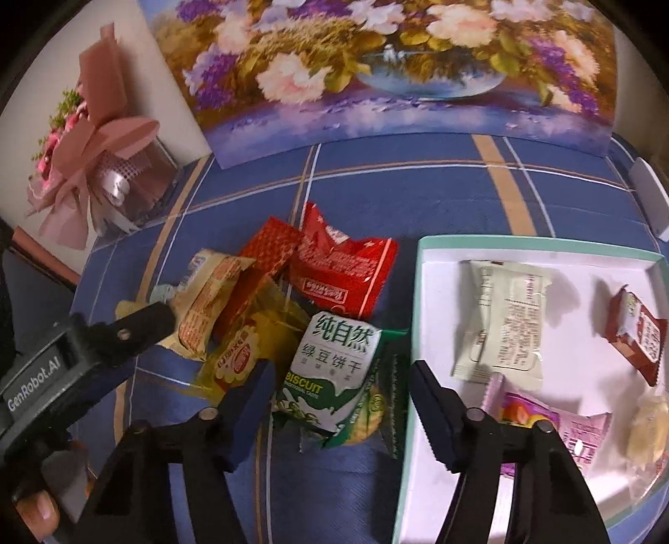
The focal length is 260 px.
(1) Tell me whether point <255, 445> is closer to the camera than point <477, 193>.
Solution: Yes
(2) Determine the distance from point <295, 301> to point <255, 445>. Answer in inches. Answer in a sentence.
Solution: A straight line from point <295, 301> to point <255, 445> would be 4.8 in long.
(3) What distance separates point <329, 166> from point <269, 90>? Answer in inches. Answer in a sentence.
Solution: Between point <329, 166> and point <269, 90>, the distance is 5.0 in.
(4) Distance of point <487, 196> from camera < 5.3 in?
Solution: No
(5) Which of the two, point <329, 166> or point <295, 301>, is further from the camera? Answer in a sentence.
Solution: Between point <329, 166> and point <295, 301>, the greater distance from the camera belongs to point <329, 166>.
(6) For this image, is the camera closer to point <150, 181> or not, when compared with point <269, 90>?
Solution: No
